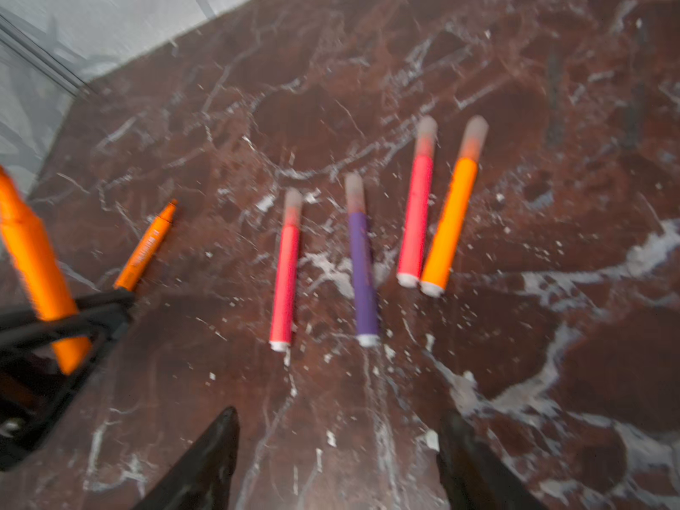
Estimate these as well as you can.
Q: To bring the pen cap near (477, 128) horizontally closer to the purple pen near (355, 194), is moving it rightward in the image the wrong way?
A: Yes
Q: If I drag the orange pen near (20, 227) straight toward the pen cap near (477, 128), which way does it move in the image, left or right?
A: Right
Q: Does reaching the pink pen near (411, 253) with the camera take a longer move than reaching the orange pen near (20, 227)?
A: Yes
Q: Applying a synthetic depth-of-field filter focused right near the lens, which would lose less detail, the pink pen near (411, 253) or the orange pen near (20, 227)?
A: The orange pen
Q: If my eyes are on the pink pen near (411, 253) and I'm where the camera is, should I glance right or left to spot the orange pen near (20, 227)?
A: Left
